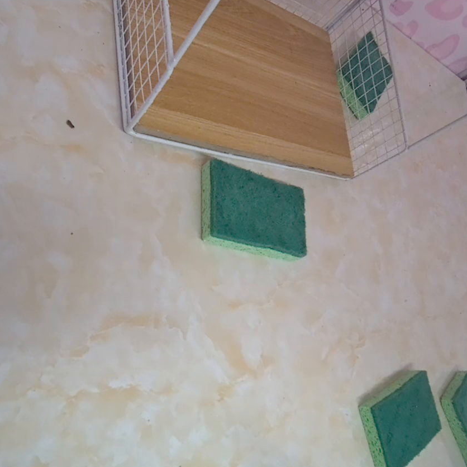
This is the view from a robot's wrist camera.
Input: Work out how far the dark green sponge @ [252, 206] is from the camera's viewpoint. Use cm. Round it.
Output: 35 centimetres
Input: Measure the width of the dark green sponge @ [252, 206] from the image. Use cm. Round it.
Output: 8 centimetres
